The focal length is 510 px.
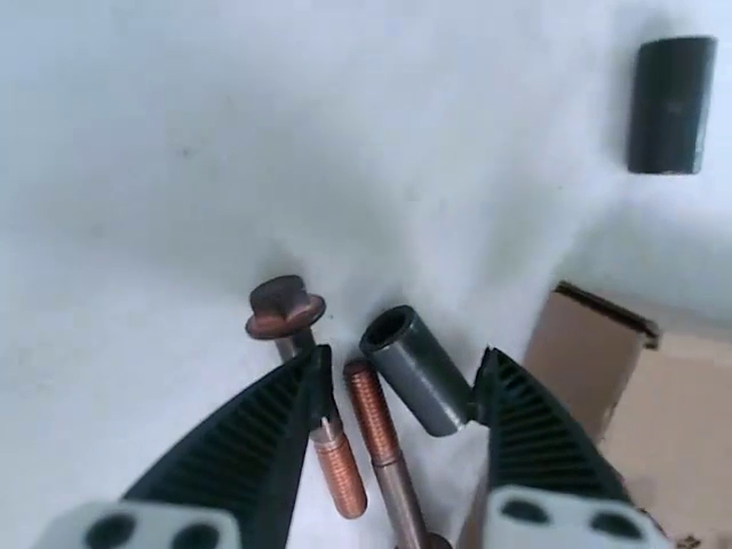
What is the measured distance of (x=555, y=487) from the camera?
8.3 centimetres

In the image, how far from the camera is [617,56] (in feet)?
0.494

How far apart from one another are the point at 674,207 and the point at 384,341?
10.8cm

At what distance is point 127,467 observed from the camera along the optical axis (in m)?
0.153

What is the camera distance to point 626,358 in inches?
5.94

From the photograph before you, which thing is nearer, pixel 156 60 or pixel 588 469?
pixel 588 469

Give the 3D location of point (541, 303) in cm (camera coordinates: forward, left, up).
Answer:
(17.0, -5.3, -1.0)

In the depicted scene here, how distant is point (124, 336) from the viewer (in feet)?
0.465

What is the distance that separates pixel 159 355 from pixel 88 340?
0.018 meters

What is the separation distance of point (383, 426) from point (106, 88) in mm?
119

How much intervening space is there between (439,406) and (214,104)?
10.4 centimetres

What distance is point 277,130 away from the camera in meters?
0.135

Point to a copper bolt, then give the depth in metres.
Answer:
[372, 424], 0.159 metres

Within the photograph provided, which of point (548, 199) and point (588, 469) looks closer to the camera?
point (588, 469)

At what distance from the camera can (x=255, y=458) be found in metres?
0.092

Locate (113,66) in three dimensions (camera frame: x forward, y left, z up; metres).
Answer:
(0.123, 0.063, 0.049)

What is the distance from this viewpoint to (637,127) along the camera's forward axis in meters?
0.157

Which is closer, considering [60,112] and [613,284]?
[60,112]

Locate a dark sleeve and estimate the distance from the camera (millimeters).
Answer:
(418, 368), 148 millimeters
